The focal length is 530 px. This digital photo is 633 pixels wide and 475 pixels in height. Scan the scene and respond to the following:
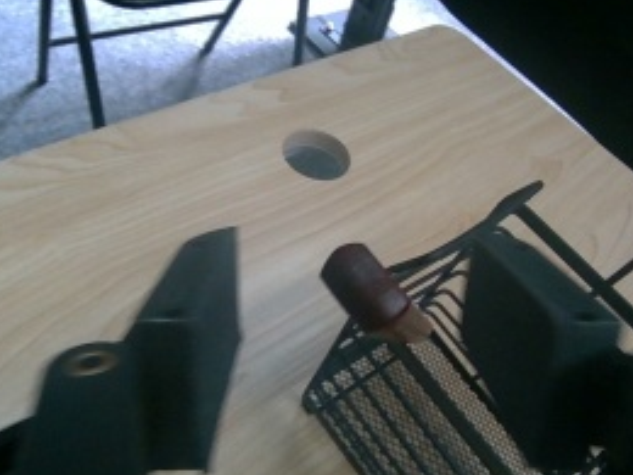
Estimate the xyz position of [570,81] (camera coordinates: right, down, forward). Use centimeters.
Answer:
(59.9, -36.7, 126.8)

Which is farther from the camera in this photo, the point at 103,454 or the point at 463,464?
the point at 463,464

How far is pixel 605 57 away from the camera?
3.884ft

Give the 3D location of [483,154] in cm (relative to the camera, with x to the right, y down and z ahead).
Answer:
(13.3, -6.6, 42.8)

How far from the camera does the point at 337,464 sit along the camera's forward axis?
0.840ft

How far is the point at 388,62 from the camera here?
0.47 meters

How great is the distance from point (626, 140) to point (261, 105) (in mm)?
1096

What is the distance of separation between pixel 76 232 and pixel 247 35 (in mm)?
1264

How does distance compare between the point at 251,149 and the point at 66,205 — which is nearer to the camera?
the point at 66,205

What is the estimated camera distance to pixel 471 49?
51.9 cm

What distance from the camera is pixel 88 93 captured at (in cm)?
85.5

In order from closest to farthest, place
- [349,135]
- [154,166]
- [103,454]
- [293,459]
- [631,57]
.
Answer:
[103,454], [293,459], [154,166], [349,135], [631,57]

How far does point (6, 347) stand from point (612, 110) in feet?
4.27

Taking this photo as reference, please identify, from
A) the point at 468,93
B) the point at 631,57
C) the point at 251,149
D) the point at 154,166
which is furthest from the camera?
the point at 631,57

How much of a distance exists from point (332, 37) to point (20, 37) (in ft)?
2.54

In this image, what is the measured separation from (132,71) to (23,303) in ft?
3.63

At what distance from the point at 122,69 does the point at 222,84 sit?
0.768 ft

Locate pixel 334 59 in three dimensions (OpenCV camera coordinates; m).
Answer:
(0.015, -0.151, 0.456)

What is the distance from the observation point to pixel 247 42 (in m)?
1.42

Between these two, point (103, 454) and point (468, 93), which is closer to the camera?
point (103, 454)

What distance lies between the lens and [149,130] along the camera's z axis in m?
0.36

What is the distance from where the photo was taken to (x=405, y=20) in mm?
1536

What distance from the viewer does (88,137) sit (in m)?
0.34
